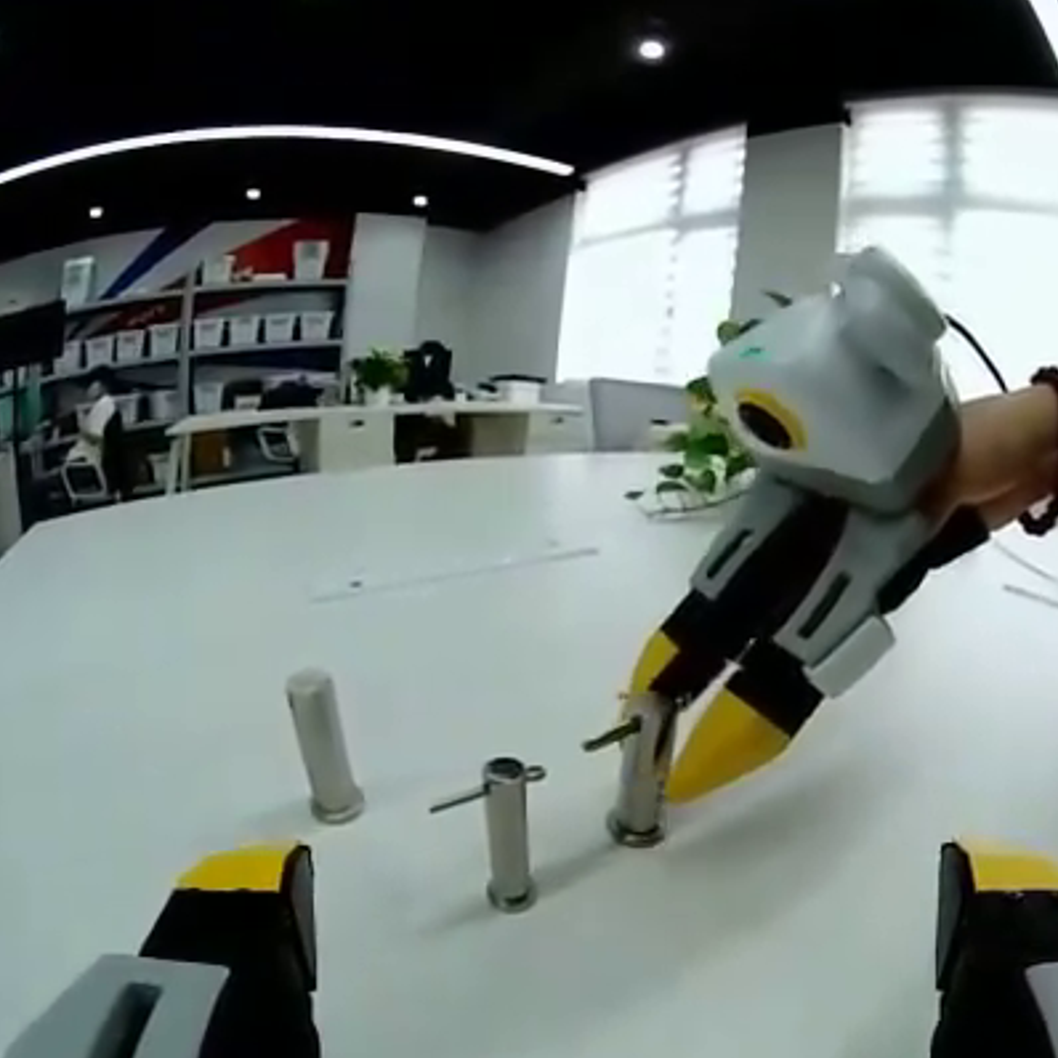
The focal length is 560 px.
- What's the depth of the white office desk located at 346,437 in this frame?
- Approximately 261 cm
